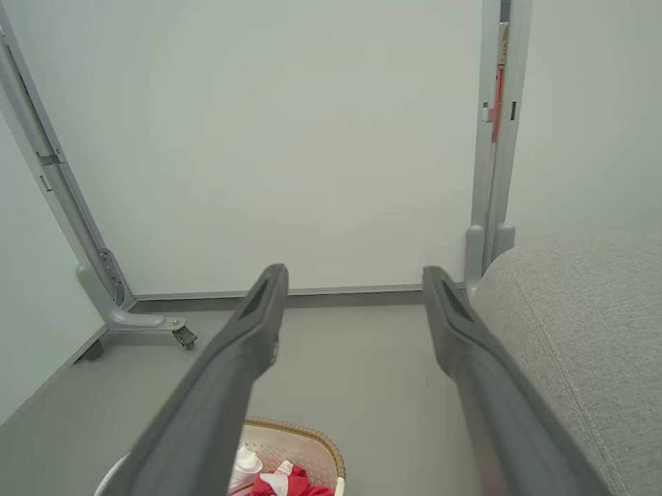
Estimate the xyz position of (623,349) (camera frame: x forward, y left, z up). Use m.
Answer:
(0.273, -0.249, -0.087)

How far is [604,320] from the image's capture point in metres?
0.30

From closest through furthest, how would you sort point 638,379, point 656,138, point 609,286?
point 638,379
point 609,286
point 656,138

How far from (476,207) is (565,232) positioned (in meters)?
0.21

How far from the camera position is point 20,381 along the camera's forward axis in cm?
65.5

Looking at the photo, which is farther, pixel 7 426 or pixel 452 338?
pixel 7 426

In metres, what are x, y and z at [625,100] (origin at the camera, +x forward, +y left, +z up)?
(0.600, -0.555, 0.279)

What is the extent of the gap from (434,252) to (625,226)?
0.42m

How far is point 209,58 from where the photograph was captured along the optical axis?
0.67 meters

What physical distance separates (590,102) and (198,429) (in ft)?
2.68

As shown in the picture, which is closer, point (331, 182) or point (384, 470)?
point (384, 470)

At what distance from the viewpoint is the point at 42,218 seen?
714 mm

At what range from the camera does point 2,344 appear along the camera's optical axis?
0.63 m

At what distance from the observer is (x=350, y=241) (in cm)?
81.5

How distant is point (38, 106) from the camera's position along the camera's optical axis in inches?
29.13

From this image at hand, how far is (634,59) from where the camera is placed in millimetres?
568

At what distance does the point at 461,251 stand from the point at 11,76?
1038mm

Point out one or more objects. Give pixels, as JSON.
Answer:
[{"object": "clothing", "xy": [288, 481]}]
